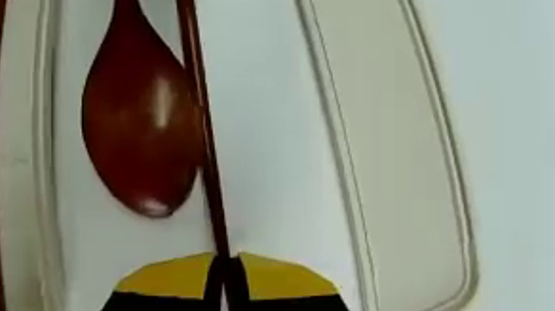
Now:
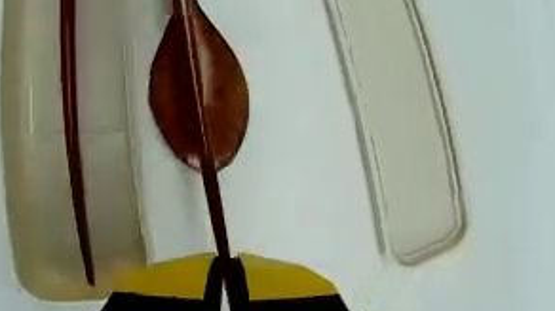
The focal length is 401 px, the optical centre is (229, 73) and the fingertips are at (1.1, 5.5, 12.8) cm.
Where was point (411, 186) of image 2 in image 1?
[407, 235]
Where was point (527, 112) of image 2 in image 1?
[551, 138]
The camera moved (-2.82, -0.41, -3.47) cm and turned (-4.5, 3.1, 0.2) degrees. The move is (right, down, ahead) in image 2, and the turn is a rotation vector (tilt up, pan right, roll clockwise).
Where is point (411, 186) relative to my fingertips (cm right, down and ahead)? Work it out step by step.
Same point in image 1: (407, 235)
Lens distortion: large, but it has little effect on this depth
Corrected for the turn = (407, 235) rotated by (4.5, -3.1, -0.2) degrees = (378, 196)
Parallax in x = 378 − 411 = -33 px
Pixels from centre = 378 − 229 = 149 px
Depth = (focal length × move right − pixels from centre × move ahead) ÷ parallax = (401 × (-2.82) − 149 × (-3.47)) ÷ (-33) = (-1130.82 − (-517.03)) ÷ (-33) = -613.79 ÷ (-33) = 18.6 cm
Right of the camera ≈ 9.4 cm
Down from the camera ≈ 5.8 cm
Offset = (right, down, depth) − fingertips = (9.4, 5.8, 18.6) − (1.1, 5.5, 12.8) = (8.3, 0.3, 5.8) cm
Between the fingers? no
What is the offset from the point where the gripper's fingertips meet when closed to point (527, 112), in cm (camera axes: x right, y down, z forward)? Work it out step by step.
Same point in image 1: (551, 138)
Lens distortion: too large to triangulate
Depth by eye ≈ 20.6 cm
Right of the camera ≈ 19.2 cm
Down from the camera ≈ 2.5 cm
Offset = (right, down, depth) − fingertips = (19.2, 2.5, 20.6) − (1.1, 5.5, 12.8) = (18.1, -3.0, 7.8) cm
Between the fingers? no
